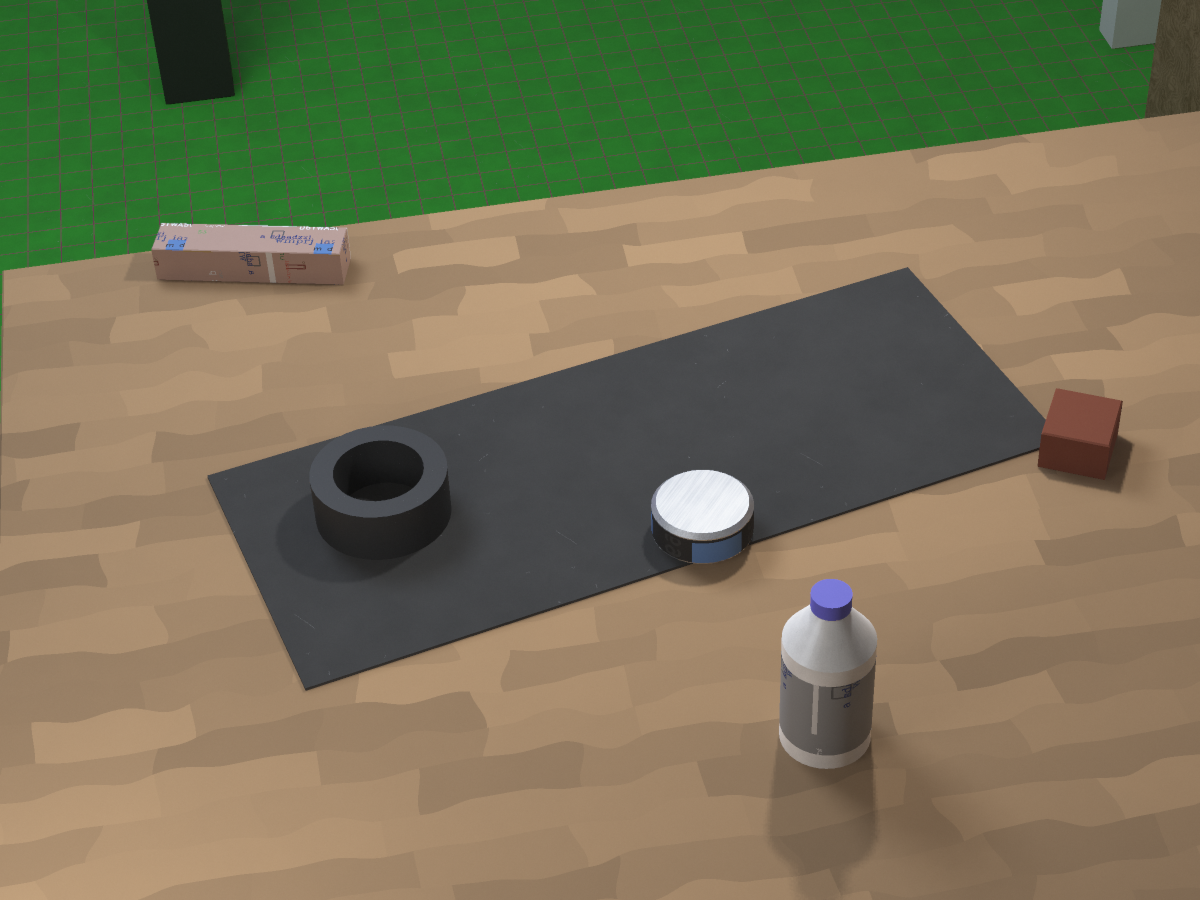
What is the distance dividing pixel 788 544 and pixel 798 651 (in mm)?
254

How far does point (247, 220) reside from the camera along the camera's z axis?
351.7 cm

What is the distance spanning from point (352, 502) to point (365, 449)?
7.5cm

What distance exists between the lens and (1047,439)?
6.432 ft

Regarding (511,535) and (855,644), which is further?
(511,535)

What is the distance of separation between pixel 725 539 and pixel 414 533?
25.6 centimetres

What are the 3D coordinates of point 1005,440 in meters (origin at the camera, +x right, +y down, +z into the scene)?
(0.351, -0.008, 2.007)

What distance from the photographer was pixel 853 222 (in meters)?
2.260

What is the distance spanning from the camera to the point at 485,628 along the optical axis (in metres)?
1.857

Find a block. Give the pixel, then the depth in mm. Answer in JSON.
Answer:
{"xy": [1080, 433], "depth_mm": 1956}

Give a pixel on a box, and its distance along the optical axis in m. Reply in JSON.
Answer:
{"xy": [251, 253], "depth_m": 2.195}

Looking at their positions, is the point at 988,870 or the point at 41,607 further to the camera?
the point at 41,607

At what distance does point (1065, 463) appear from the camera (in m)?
1.971

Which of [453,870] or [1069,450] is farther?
[1069,450]

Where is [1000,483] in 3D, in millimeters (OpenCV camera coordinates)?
(340, 28, 1971)

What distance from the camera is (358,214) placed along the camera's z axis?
352.0 cm

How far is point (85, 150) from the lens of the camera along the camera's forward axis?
3.675 meters

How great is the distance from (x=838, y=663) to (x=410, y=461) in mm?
467

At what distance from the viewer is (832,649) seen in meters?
1.669
